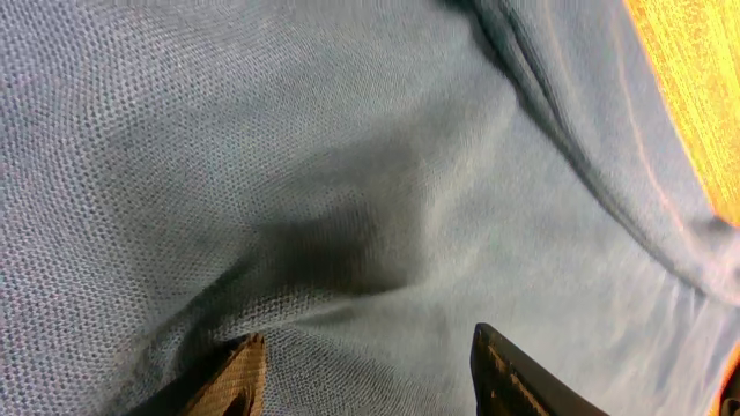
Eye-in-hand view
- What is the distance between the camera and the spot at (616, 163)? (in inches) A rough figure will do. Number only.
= 7
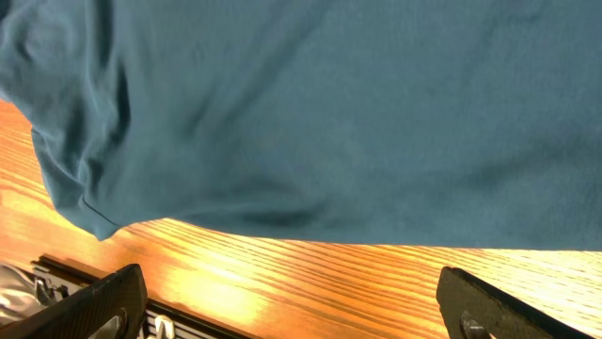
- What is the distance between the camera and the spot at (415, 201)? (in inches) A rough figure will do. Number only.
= 11
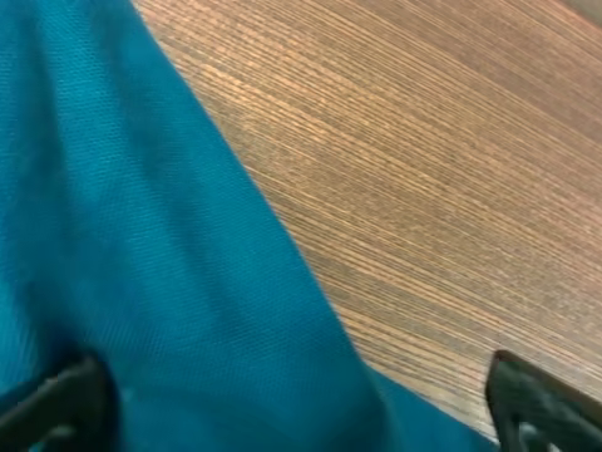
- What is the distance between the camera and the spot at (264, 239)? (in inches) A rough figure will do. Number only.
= 5
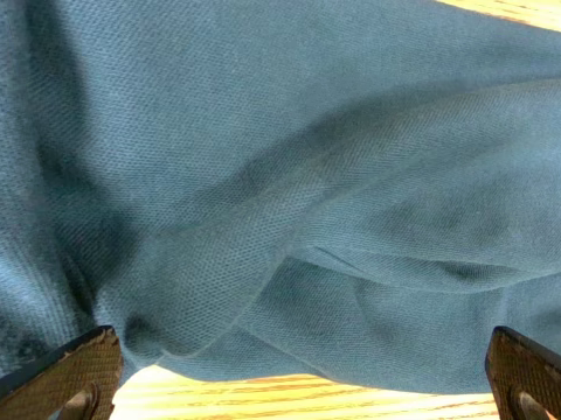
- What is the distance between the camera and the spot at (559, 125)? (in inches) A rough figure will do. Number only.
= 7
